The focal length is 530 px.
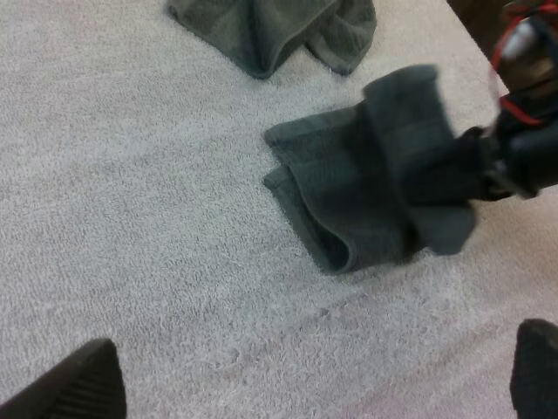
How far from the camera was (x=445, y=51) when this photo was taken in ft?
2.079

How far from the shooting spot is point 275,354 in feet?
1.191

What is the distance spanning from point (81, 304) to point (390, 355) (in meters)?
0.223

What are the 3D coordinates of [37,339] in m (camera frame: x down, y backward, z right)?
(0.068, -0.304, -0.143)

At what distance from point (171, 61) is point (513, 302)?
0.368 meters

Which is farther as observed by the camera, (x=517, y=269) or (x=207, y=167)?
(x=517, y=269)

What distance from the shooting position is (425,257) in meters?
0.466

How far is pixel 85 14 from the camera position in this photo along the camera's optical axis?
42.6cm

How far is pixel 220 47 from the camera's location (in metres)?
0.474

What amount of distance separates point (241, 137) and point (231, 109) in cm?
2.8

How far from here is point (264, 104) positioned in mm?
466

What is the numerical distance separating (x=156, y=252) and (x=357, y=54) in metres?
0.313

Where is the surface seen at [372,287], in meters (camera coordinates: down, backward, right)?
(0.055, -0.425, 0.066)

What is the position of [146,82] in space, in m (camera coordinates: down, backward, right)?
(-0.108, -0.421, -0.114)

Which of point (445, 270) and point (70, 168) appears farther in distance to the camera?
point (445, 270)

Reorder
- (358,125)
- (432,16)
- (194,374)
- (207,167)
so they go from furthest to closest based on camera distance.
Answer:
(432,16) > (358,125) > (207,167) > (194,374)

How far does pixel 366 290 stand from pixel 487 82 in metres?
0.356

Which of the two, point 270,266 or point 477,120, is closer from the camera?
point 270,266

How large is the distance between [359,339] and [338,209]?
4.29 inches

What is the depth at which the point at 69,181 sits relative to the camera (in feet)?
1.166

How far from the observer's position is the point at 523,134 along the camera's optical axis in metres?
0.328

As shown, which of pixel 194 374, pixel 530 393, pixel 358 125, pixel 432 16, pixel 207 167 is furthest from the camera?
pixel 432 16

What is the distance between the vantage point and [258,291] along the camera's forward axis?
0.379 meters
